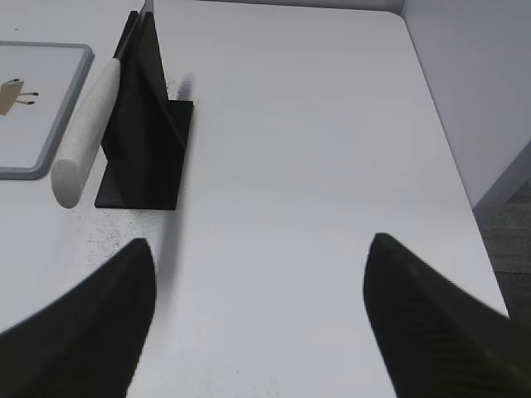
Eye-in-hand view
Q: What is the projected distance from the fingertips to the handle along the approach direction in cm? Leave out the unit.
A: 15.7
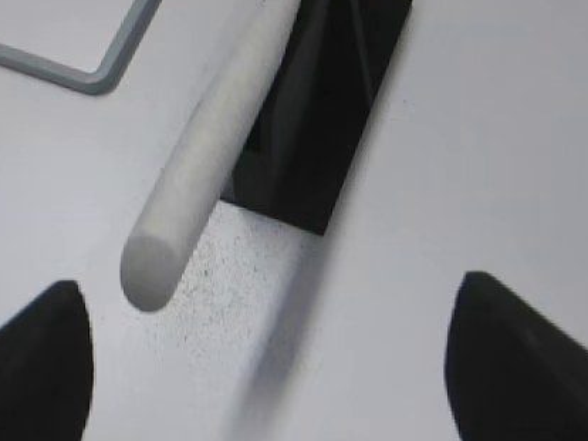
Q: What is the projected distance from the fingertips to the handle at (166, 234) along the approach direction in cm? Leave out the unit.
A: 7.7
